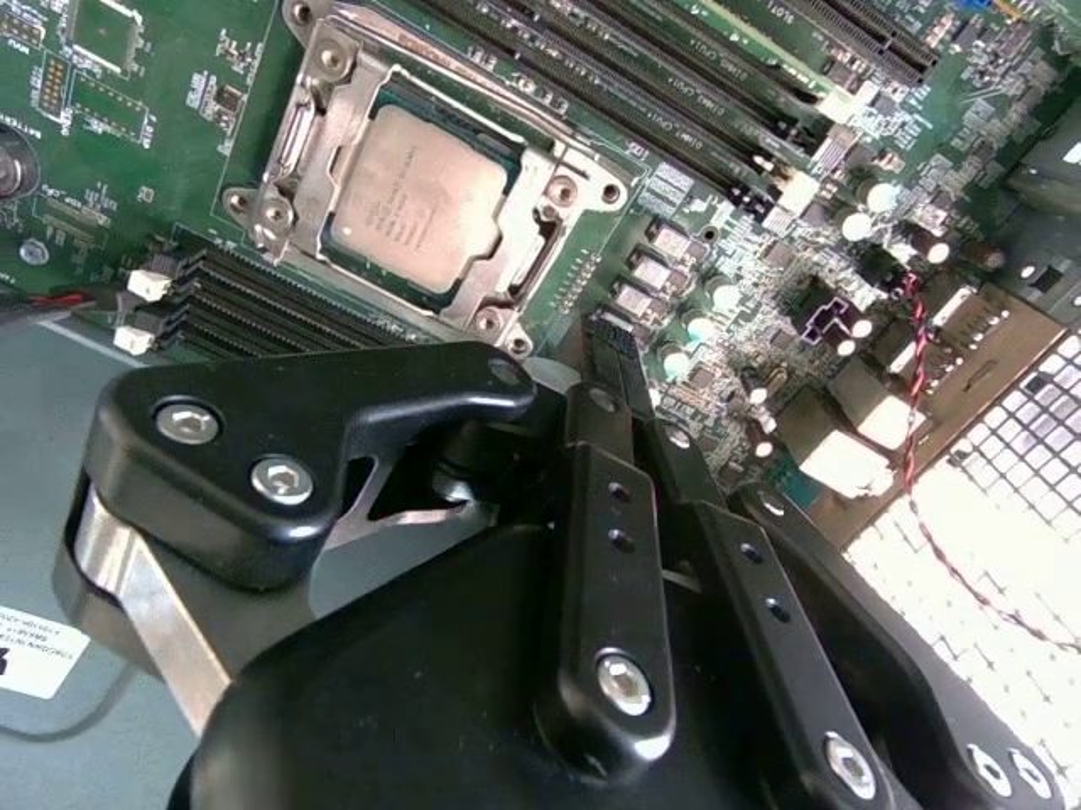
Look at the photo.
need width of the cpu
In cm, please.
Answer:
4.5 cm
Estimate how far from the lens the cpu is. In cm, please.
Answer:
18.5 cm
